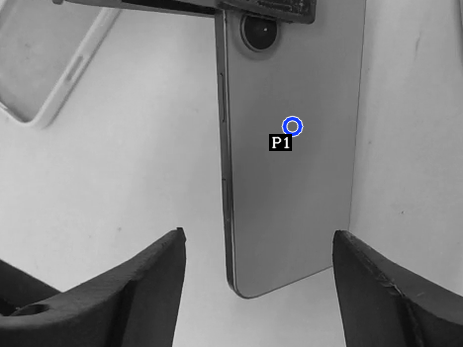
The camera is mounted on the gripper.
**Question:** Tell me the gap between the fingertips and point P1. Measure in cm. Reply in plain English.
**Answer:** Measured at the fingertips, my distance to point P1 is 5.0 cm.

